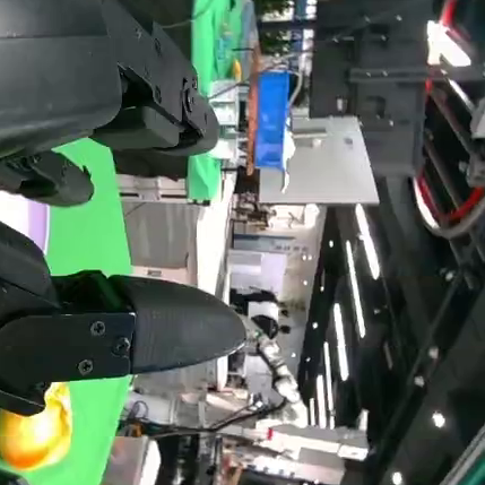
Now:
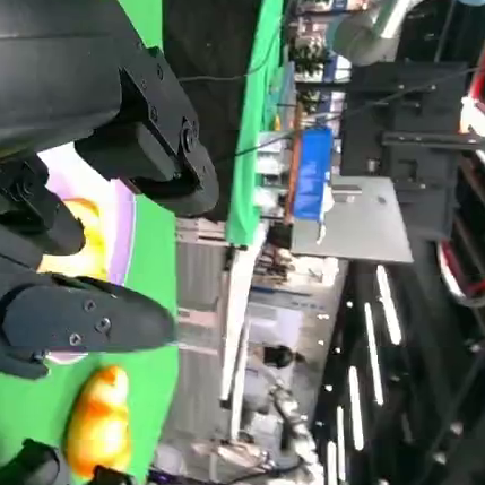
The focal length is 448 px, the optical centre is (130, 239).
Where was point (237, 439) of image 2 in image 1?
[225, 384]
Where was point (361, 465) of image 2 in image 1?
[347, 395]
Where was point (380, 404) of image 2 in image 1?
[363, 336]
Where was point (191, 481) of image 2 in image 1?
[182, 428]
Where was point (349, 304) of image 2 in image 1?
[331, 244]
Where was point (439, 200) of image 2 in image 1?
[408, 135]
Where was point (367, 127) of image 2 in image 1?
[334, 64]
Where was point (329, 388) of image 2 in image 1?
[315, 325]
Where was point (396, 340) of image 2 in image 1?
[375, 275]
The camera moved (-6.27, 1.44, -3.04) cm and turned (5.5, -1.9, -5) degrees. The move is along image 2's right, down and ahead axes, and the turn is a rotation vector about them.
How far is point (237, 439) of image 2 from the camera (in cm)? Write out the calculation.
Same point in image 1: (225, 384)
Lens distortion: small
Without the rotation = (225, 384) rotated by (-5.5, 1.9, 5) degrees = (229, 443)
Parallax in x = 229 − 237 = -8 px, too small to triangulate
Depth by eye ≈ 289.6 cm
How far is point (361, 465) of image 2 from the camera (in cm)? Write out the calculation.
Same point in image 1: (347, 395)
Lens distortion: too large to triangulate
Depth by eye ≈ 557.4 cm
